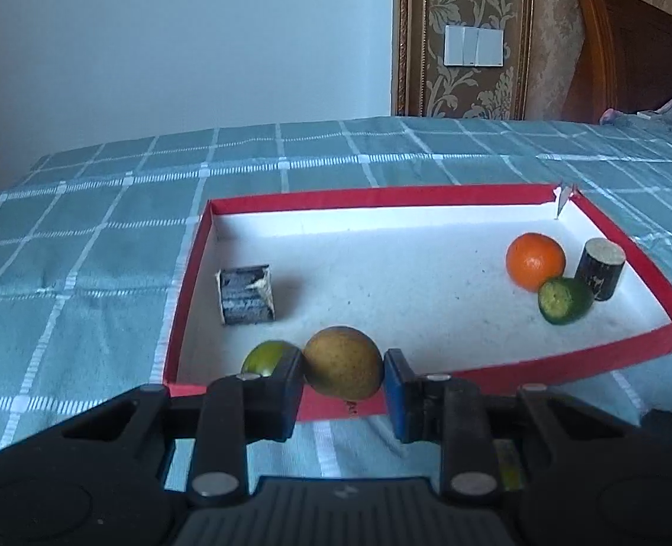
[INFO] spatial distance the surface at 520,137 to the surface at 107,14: 0.73m
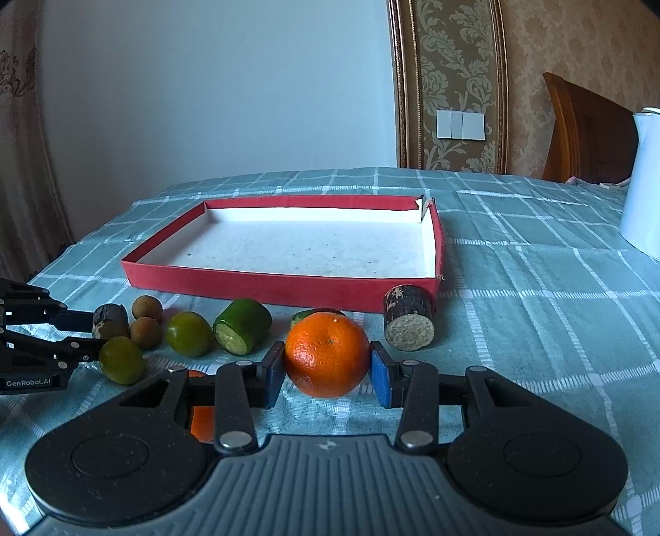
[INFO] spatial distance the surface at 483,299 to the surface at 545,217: 0.28m
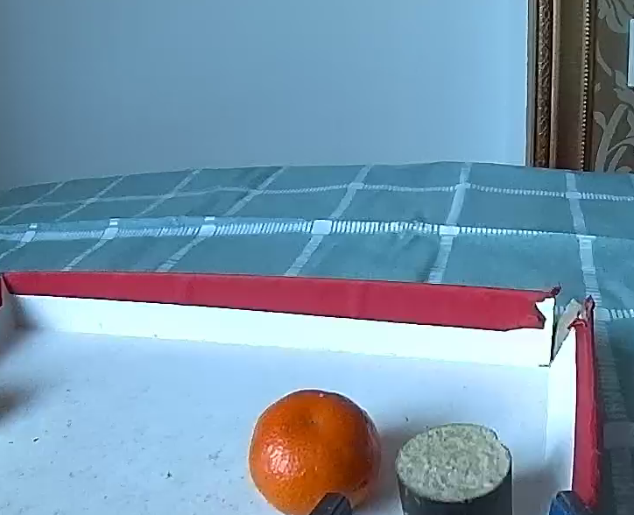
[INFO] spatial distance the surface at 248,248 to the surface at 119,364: 0.16m
